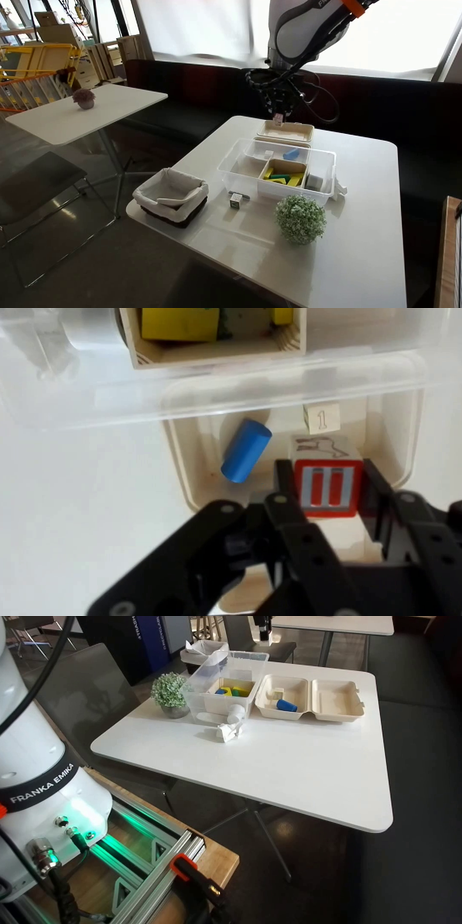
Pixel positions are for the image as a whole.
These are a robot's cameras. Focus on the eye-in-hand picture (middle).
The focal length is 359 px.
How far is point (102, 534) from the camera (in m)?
0.44
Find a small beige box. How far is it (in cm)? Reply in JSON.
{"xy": [234, 355], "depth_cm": 27.9}
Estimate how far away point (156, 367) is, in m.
0.27
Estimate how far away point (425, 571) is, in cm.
8.6
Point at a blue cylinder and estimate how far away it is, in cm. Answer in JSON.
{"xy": [247, 450], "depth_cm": 37.0}
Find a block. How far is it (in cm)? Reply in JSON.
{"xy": [328, 488], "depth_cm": 15.7}
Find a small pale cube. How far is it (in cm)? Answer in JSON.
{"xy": [324, 418], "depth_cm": 38.4}
